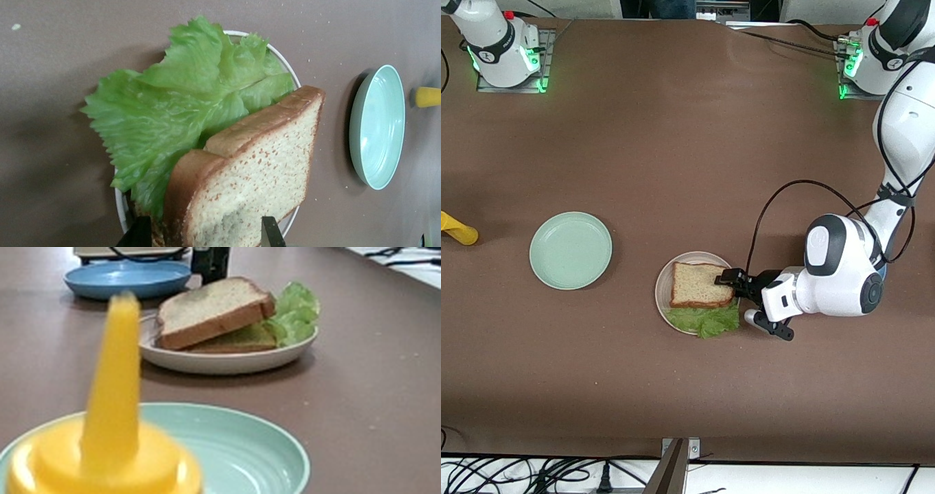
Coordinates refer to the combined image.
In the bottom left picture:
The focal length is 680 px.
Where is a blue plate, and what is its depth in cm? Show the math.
Position in the image: (126, 279)
Opposite edges: (65, 281), (189, 276)
Apparent size = √((189 − 65)² + (281 − 276)²) = 124 px
True size ≈ 19.6 cm
Distance = focal length × true size ÷ apparent size = 680 × 19.6 ÷ 124 = 107.5 cm
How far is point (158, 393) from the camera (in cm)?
62.2
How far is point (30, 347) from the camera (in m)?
0.772
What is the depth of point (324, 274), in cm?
110.6
